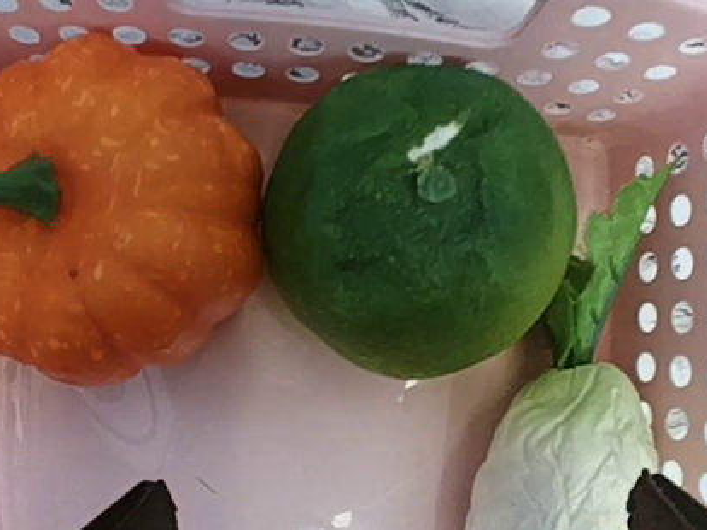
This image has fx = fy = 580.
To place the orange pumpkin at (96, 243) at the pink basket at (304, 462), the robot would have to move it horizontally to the right in the image.
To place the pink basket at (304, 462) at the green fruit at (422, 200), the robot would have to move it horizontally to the right in the image.
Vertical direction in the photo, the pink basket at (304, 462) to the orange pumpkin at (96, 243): up.
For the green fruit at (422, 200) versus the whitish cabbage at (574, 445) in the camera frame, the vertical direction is up.
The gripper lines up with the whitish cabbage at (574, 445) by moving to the right.
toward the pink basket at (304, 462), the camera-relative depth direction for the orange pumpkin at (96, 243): farther
